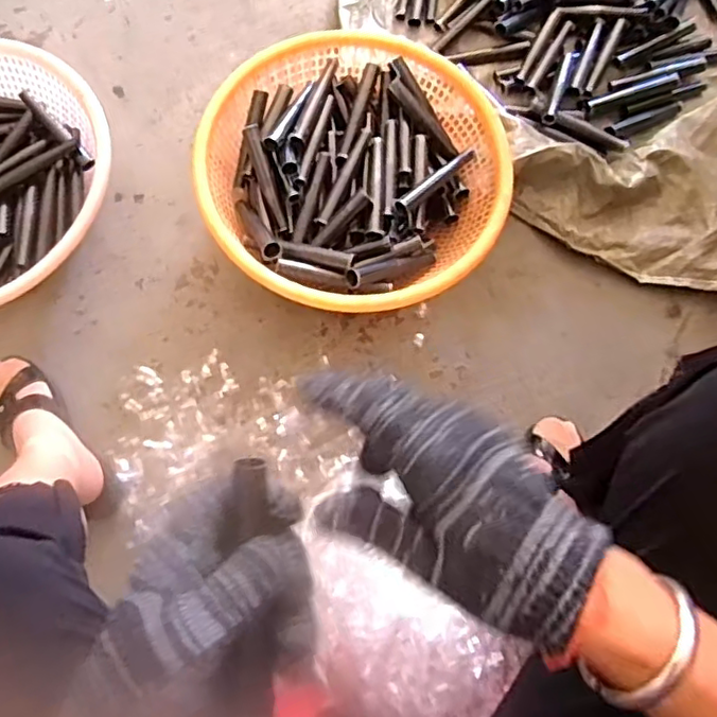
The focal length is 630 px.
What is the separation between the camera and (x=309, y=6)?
38.02 inches

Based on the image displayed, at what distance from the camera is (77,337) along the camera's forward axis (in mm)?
833

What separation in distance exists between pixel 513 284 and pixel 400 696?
51.8 cm

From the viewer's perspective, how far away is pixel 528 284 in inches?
35.84

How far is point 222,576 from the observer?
291 millimetres

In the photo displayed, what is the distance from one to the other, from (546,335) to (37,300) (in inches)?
27.75

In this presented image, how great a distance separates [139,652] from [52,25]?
3.316 ft

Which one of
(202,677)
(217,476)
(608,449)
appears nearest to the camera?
(202,677)

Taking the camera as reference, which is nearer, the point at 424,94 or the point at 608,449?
the point at 608,449

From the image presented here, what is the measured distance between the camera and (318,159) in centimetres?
83.0

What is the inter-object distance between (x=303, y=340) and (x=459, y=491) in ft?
1.902

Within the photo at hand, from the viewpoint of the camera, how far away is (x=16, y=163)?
32.23 inches

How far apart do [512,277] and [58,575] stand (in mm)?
686

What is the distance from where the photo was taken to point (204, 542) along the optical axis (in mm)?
304

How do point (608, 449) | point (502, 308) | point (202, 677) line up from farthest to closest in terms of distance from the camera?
point (502, 308) → point (608, 449) → point (202, 677)

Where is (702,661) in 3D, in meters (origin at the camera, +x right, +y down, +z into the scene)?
(0.137, 0.119, 0.309)

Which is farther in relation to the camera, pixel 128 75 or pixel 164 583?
pixel 128 75

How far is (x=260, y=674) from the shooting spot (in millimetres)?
316

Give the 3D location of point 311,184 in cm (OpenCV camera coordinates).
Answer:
(-6.7, -24.0, 83.0)

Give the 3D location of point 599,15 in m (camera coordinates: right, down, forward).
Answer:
(0.382, -0.550, 0.978)

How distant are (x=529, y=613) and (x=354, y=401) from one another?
0.366 ft

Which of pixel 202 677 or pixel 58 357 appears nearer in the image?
pixel 202 677

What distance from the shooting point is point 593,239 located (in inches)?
36.48
